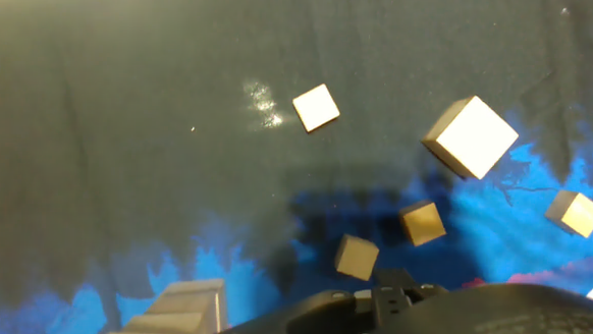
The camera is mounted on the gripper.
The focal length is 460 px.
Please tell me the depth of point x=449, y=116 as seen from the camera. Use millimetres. 397
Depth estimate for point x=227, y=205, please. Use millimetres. 427
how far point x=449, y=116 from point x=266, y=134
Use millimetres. 164
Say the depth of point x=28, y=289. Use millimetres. 426
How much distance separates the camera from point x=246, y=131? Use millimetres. 424
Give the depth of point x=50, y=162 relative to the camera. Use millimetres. 422
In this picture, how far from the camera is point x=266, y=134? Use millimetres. 424
